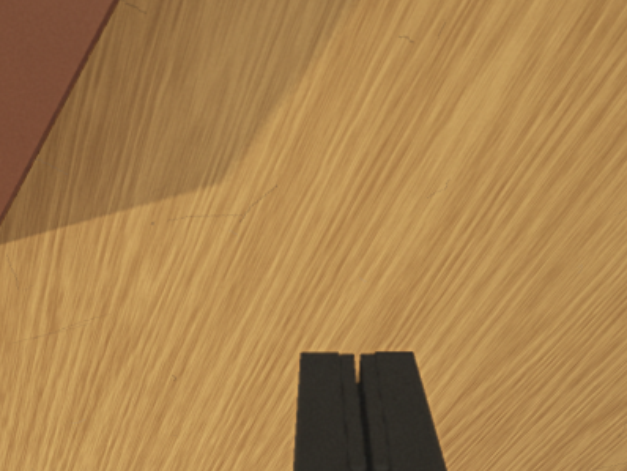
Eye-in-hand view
Operator: The surface at x=222, y=227 vs the surface at x=526, y=441, which is nearer the lens?
Robot: surface at x=222, y=227
Operator: Can you measure the surface at x=222, y=227 to the surface at x=618, y=62? Give it in m. Digits only.
Robot: 0.133
Operator: Estimate how far the surface at x=526, y=441 lies from the surface at x=210, y=95 in the physical scene. Give it in m. Digits only.
Robot: 0.223
Operator: how much further back is the surface at x=30, y=318 compared to the surface at x=618, y=62
Give it in m. Digits only.
Robot: 0.043
Operator: how far away is the surface at x=248, y=199 from the camera in this shot
Give it in m. Digits only.
Robot: 0.213
Operator: Camera-to-surface at x=476, y=70 range? Give it in m. Digits only.
Robot: 0.193
